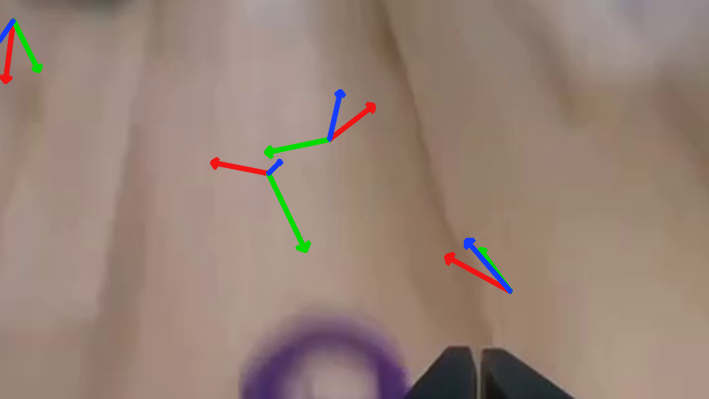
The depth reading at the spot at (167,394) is 22 cm.
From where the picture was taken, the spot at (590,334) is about 22 cm away.
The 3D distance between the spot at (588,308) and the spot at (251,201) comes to 15 cm.
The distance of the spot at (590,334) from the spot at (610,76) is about 17 cm.
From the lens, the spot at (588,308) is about 23 cm away.
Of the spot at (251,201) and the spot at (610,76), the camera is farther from the spot at (610,76).
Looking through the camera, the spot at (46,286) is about 26 cm away.
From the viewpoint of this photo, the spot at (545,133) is 30 cm away.
